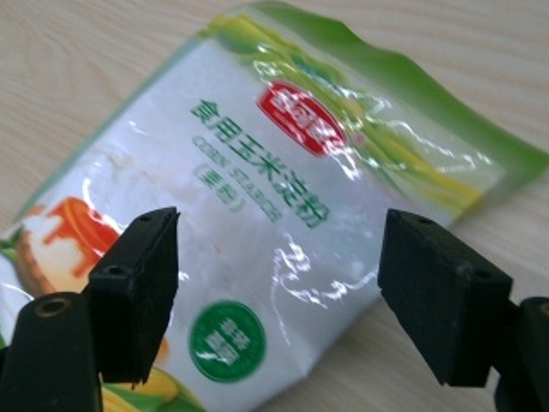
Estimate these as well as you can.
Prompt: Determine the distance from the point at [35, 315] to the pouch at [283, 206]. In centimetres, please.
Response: 9.1 centimeters

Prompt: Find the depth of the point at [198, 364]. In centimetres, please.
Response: 12.4 centimeters

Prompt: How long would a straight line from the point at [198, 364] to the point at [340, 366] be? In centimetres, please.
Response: 5.4 centimeters

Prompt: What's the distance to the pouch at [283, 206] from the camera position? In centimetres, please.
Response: 13.8 centimeters

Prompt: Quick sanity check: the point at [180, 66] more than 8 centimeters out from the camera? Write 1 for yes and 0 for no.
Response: 1

